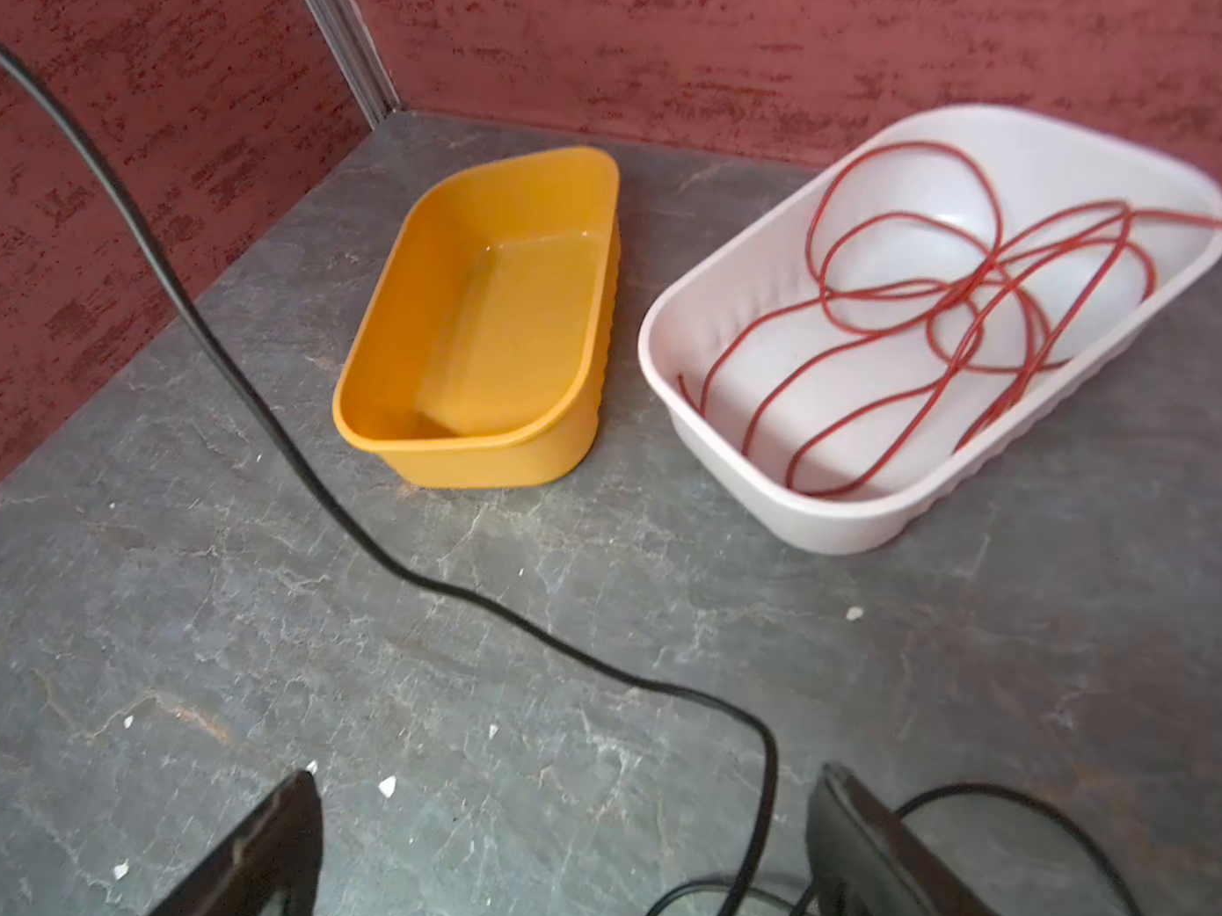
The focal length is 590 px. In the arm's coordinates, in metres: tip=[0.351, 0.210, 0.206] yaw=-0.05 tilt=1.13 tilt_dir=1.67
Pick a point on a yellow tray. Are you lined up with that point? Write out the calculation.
Yellow tray: at (474, 371)
Spot straight below the gripper: (687, 888)
Gap right in the image: about -0.112 m
Gap up in the image: about 0.296 m
Image right, in the arm's axes = (cos(yaw), sin(yaw)) = (cos(-0.05), sin(-0.05)) = (0.999, -0.050)
Image up, in the arm's axes = (-sin(yaw), cos(yaw)) = (0.050, 0.999)
Move = gap right * image right + gap up * image up = -0.112 * (0.999, -0.050) + 0.296 * (0.050, 0.999) = (-0.097, 0.301) m
Target = tip + move = (0.351, 0.210) + (-0.097, 0.301) = (0.254, 0.511) m
Length of the move = sqrt((-0.097)^2 + 0.301^2) = 0.316 m
Lined up (within 0.02 m)? 0.316 >= 0.02, so no
